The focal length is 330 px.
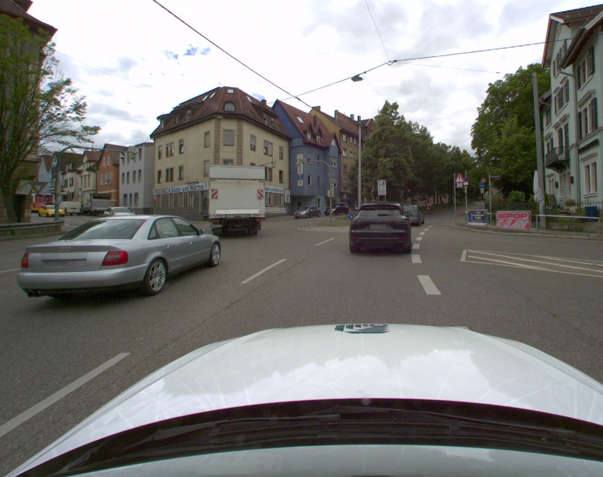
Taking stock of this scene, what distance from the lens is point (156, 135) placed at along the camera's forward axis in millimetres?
45404

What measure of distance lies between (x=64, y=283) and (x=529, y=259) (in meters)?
10.1

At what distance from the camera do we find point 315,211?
3975 centimetres

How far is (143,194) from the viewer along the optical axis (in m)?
49.6

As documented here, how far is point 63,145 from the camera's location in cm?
2234

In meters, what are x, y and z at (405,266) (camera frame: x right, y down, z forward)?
(2.62, 0.68, 7.91)

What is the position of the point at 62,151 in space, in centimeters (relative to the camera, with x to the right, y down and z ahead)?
(-1370, -519, 2139)

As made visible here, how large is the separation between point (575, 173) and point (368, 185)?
60.8 ft

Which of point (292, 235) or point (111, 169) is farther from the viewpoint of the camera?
point (111, 169)

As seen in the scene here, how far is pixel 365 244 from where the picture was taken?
938 centimetres

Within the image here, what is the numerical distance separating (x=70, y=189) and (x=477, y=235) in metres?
81.7

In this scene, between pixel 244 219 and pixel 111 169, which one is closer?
pixel 244 219

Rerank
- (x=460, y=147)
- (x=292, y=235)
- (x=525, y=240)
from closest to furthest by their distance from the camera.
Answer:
(x=525, y=240)
(x=292, y=235)
(x=460, y=147)

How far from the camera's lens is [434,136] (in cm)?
4452

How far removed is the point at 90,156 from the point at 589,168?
7707 cm

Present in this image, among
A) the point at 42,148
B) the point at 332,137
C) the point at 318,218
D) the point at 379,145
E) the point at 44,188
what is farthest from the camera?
the point at 332,137

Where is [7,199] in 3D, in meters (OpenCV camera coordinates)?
(-14.97, -2.19, 19.85)

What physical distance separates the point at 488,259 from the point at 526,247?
13.2 ft

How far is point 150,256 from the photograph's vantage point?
6.15 meters

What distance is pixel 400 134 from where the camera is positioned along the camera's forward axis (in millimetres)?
31777

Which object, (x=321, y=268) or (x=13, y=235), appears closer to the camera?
(x=321, y=268)

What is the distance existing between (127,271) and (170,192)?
41112 millimetres

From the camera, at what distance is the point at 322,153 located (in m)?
49.6
